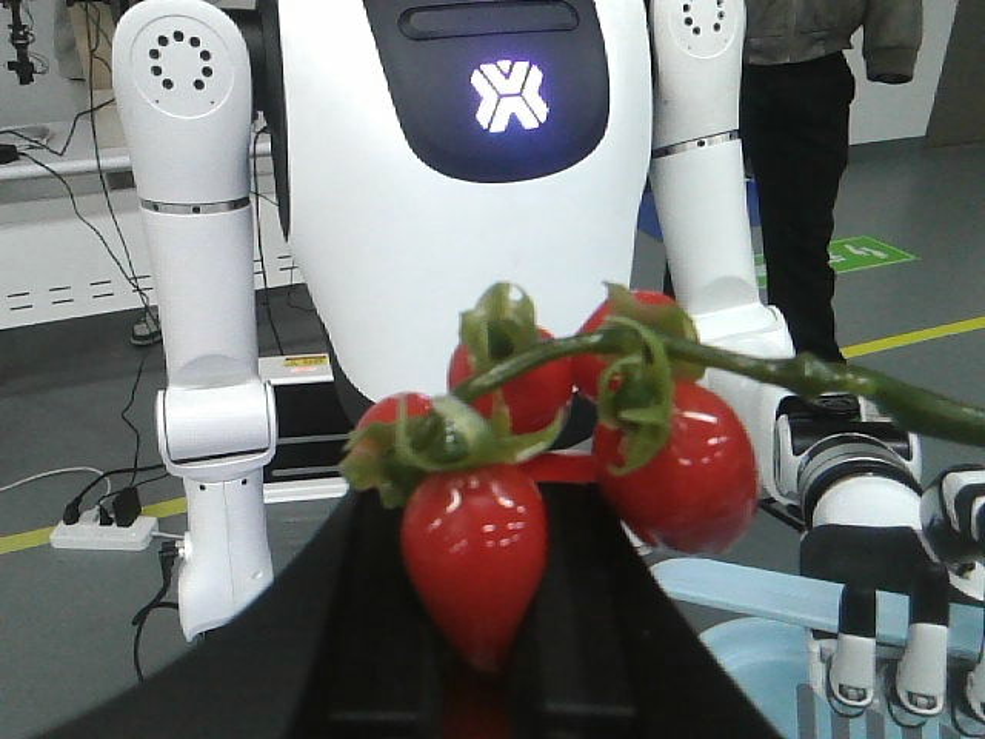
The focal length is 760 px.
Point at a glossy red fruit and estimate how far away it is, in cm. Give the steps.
Pixel: (688, 499)
Opposite edges: (617, 512), (749, 438)
Size in the image = sqrt((749 - 617)**2 + (512 - 438)**2) = 151 px
Physical size ~ 1.9 cm
Depth = focal length * physical size / size in the image = 760 * 1.9 / 151 = 9.6 cm
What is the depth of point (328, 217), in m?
0.571
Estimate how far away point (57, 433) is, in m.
2.207
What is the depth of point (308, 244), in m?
0.596
